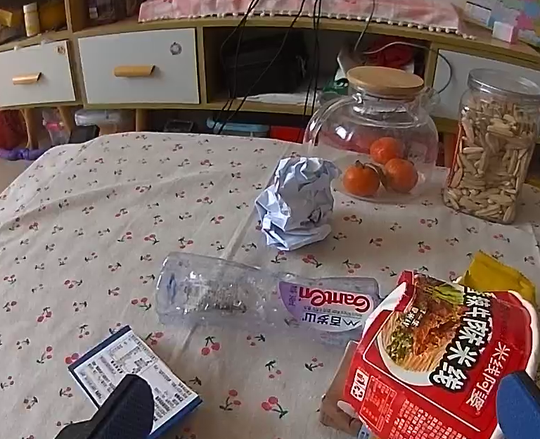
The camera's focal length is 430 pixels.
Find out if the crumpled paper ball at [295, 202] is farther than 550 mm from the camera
no

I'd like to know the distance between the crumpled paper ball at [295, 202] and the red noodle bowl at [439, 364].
roughly 214 mm

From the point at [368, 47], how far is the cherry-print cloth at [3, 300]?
I get 923 mm.

